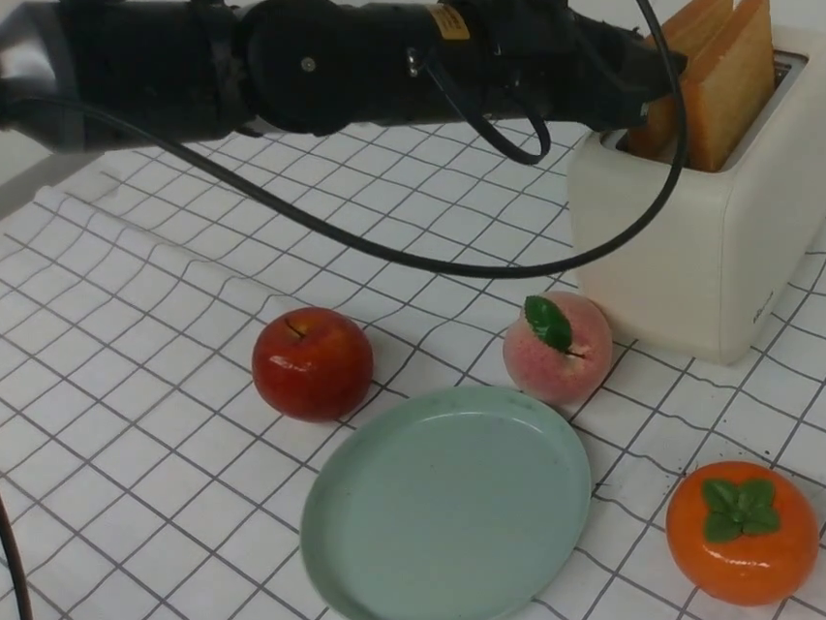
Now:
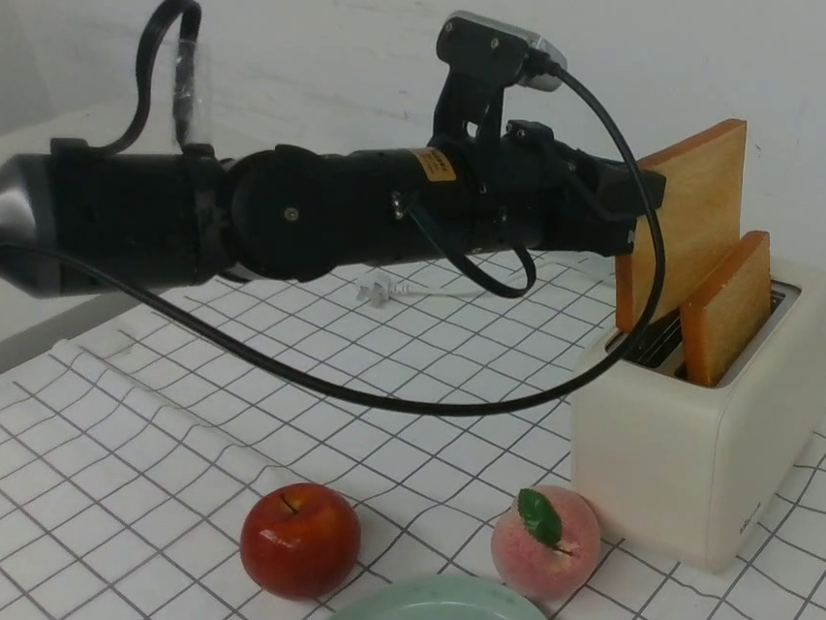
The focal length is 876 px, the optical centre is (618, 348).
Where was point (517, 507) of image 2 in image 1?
[525, 314]
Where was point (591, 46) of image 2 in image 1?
out of view
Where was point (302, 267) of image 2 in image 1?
moved
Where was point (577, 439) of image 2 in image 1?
[579, 240]
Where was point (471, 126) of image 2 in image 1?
moved
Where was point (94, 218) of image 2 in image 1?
moved
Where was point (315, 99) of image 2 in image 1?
out of view
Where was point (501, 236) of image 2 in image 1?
moved
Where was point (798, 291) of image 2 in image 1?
[804, 60]
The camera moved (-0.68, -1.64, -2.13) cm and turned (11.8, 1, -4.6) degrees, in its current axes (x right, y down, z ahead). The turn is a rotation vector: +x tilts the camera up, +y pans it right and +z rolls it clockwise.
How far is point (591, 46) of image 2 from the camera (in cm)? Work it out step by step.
Same point in image 1: out of view, so can't triangulate
Depth by eye ≈ 89.0 cm
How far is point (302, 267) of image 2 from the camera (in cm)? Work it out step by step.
Same point in image 1: it moved, so can't triangulate
Depth by eye ≈ 40.8 cm
